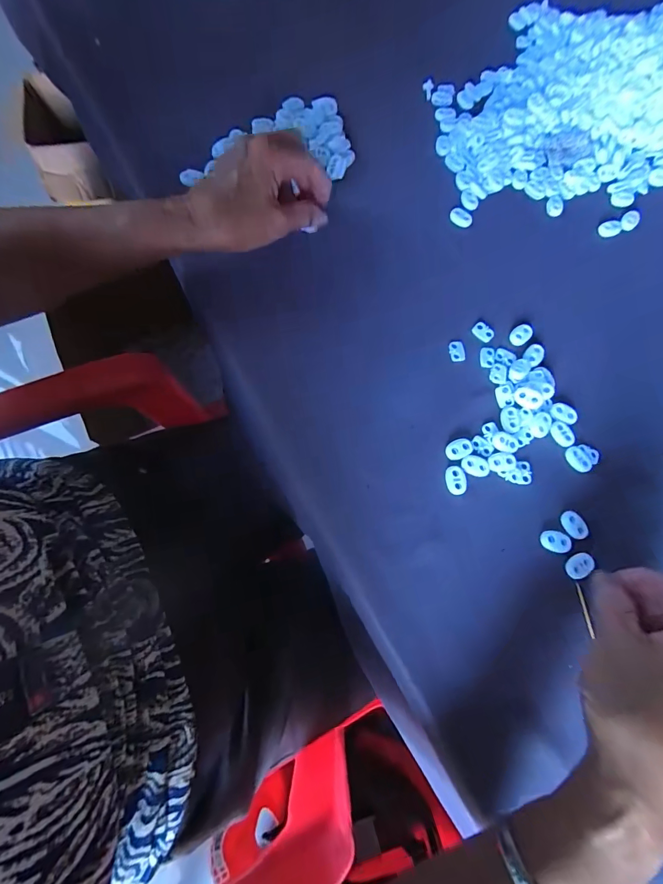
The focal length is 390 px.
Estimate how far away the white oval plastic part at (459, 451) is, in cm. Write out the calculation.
Edge pixels: (444, 450), (473, 450)
Real size ~ 2.3 cm
Size in pixels = 473 - 444 = 29 px
Distance from the camera = focal length * real size / size in pixels = 390 * 2.3 / 29 = 30.9 cm
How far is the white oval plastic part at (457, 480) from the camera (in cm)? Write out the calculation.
Edge pixels: (456, 465), (456, 495)
Real size ~ 2.4 cm
Size in pixels = 495 - 465 = 30 px
Distance from the camera = focal length * real size / size in pixels = 390 * 2.4 / 30 = 31.2 cm
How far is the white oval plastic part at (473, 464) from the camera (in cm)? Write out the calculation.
Edge pixels: (461, 466), (489, 466)
Real size ~ 2.2 cm
Size in pixels = 489 - 461 = 28 px
Distance from the camera = focal length * real size / size in pixels = 390 * 2.2 / 28 = 30.6 cm
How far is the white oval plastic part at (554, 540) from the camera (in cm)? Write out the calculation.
Edge pixels: (539, 537), (572, 547)
Real size ~ 2.6 cm
Size in pixels = sqrt((572 - 539)**2 + (547 - 537)**2) = 34 px
Distance from the camera = focal length * real size / size in pixels = 390 * 2.6 / 34 = 29.8 cm
